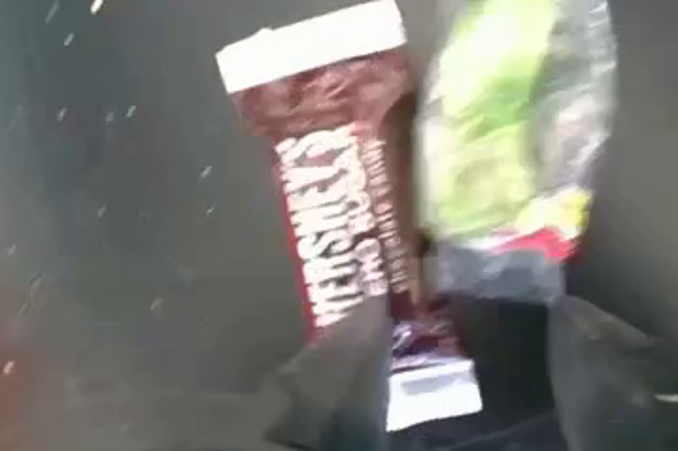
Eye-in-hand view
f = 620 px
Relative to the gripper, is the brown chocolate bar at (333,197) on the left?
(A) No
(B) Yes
B
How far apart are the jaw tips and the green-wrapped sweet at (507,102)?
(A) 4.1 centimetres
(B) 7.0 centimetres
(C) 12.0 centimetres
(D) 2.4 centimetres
A
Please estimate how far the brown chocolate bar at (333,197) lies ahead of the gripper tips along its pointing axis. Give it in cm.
0.6 centimetres
